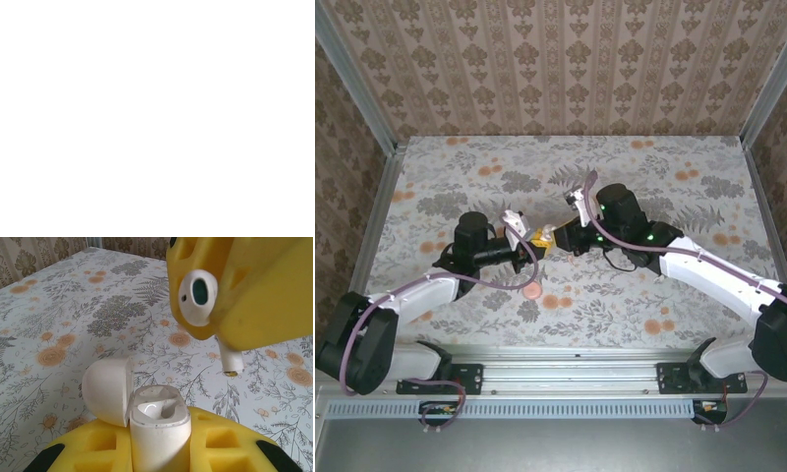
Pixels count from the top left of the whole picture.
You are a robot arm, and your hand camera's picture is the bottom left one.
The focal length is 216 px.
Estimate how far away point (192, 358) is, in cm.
36.0
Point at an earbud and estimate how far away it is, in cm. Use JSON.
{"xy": [198, 297], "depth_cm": 5.6}
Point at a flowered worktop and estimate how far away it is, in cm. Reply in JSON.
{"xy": [44, 317], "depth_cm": 43.0}
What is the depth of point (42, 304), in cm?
46.7
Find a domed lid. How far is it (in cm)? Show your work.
Pixel: (105, 392)
Opposite edges: (107, 358), (107, 422)
Size in the image = 422 - 358 = 64 px
Actual size ≈ 2.0 cm
Distance = focal length · actual size / size in the image = 216 · 2.0 / 64 = 6.8 cm
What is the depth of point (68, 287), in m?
0.529
